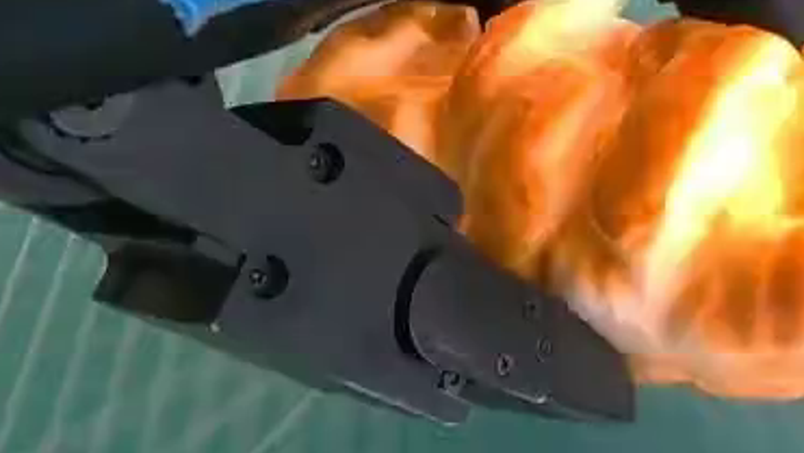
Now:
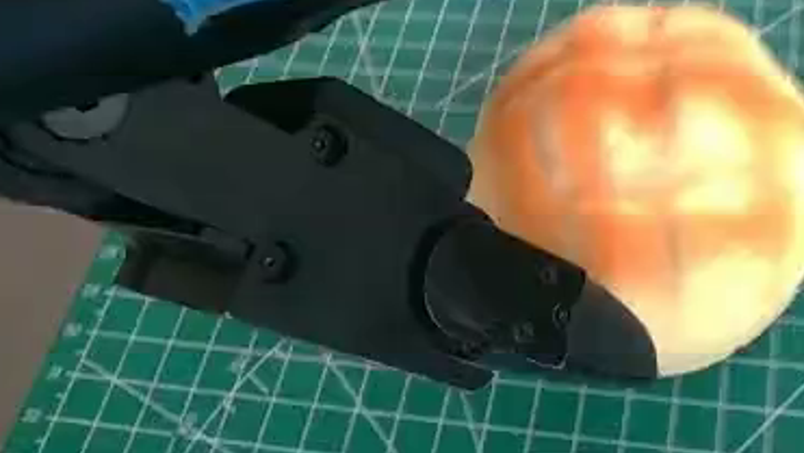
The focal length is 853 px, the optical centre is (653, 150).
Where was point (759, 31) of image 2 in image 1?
out of view
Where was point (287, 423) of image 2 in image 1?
hidden
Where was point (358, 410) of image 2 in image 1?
hidden
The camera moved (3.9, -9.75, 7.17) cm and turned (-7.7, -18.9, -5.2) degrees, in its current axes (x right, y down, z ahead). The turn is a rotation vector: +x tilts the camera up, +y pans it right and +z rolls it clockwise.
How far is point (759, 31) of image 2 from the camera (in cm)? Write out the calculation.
Same point in image 1: out of view, so can't triangulate
Estimated depth ~ 22.2 cm
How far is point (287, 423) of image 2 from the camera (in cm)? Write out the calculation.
Same point in image 1: hidden, so can't triangulate
Estimated depth ~ 18.1 cm
